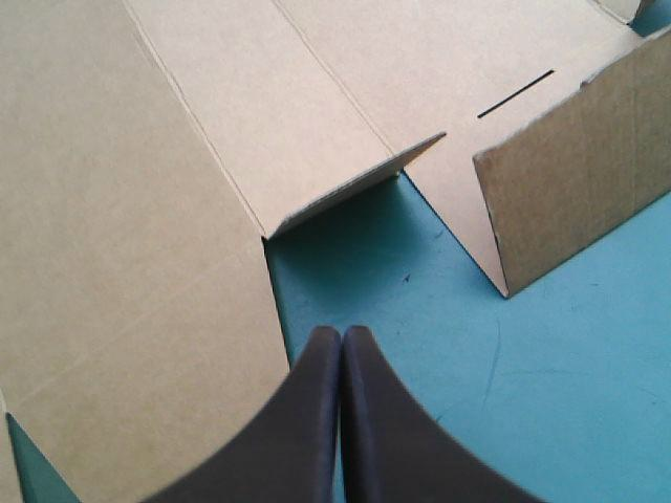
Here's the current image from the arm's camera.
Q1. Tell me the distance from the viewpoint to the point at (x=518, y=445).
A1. Somewhere near 26.3 centimeters.

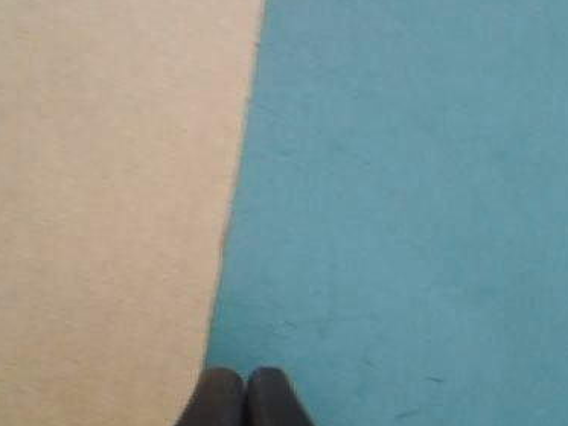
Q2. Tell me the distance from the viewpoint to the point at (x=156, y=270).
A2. Somewhere near 26.1 centimeters.

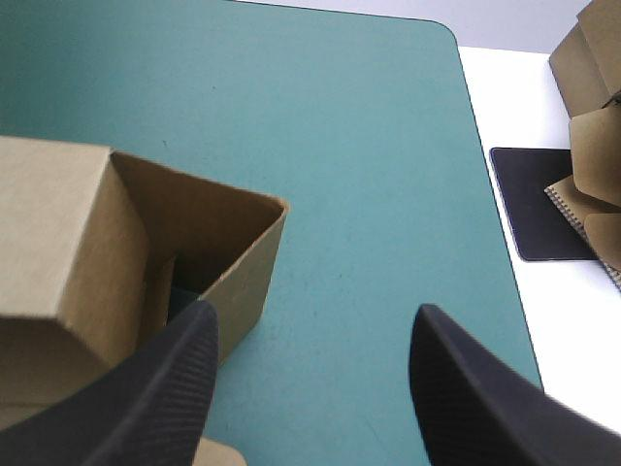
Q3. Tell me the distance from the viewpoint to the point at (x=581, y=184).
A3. Somewhere near 54.3 centimeters.

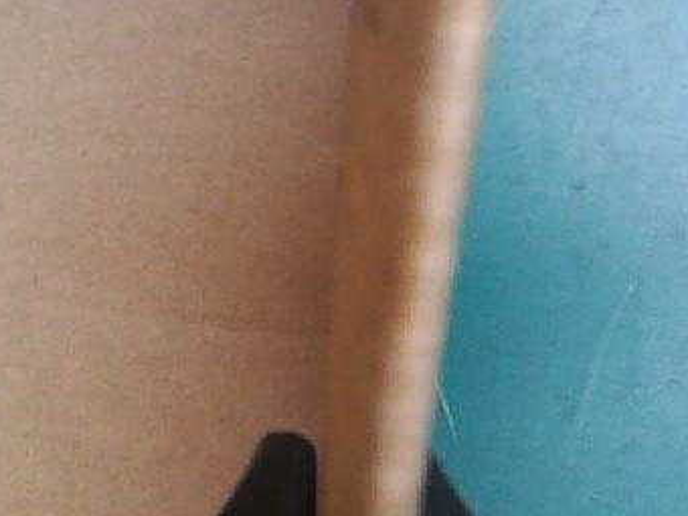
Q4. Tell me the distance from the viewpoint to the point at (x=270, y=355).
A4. Somewhere near 16.6 centimeters.

